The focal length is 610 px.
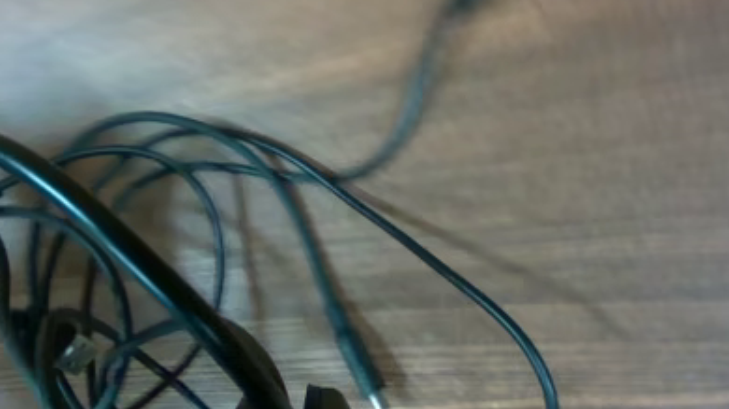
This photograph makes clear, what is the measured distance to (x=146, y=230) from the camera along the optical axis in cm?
24.3

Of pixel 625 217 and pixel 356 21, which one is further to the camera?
pixel 356 21

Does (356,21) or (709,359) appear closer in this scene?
(709,359)

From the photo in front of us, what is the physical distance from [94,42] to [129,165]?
0.06m

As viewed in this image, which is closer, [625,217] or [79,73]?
[625,217]

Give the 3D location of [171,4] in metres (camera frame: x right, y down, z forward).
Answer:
(-0.082, -0.084, 0.246)

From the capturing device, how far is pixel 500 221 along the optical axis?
21.1 centimetres

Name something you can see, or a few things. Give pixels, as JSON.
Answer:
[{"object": "thicker black cable", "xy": [109, 241]}]

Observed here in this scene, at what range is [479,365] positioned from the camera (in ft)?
0.69

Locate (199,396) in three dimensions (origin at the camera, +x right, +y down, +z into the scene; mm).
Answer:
(-65, 75, 232)

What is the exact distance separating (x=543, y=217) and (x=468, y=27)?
0.07 m

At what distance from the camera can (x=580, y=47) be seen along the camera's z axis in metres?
0.21

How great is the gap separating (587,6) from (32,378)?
26.2cm

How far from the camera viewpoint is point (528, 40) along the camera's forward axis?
0.21 m

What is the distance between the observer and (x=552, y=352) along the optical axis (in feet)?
0.67

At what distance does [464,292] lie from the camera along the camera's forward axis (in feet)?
0.70

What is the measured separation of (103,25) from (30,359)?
15.1cm

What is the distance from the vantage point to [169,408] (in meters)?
0.23
